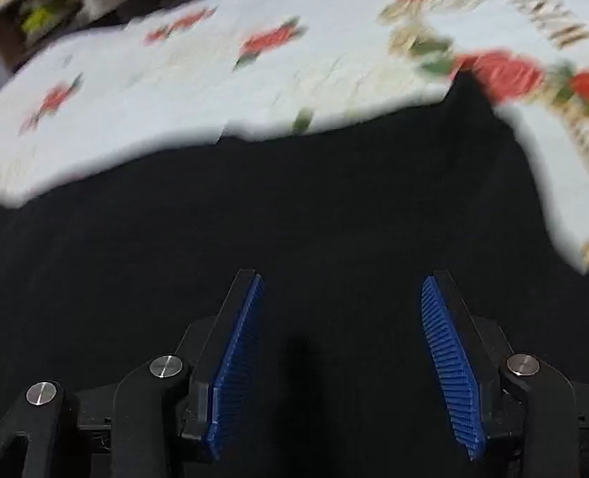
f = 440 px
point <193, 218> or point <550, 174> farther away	point <550, 174>
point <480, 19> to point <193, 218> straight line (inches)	17
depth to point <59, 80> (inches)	34
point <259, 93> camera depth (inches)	19
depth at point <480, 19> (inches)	17
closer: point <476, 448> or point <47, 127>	point <476, 448>
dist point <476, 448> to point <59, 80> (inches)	42
